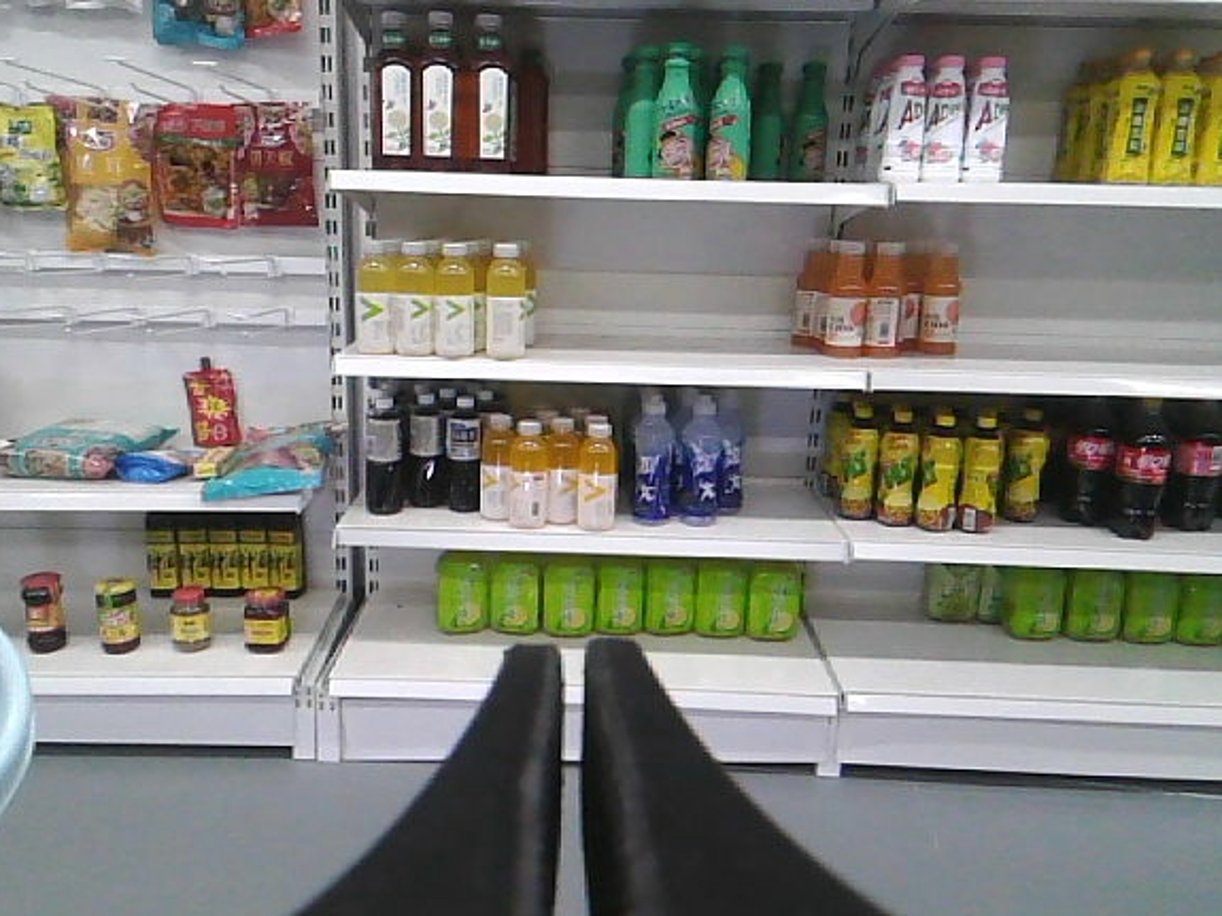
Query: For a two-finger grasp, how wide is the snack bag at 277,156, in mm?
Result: Just about 133mm.
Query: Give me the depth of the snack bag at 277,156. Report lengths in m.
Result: Around 1.962m.
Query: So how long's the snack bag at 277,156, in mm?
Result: Roughly 217mm.
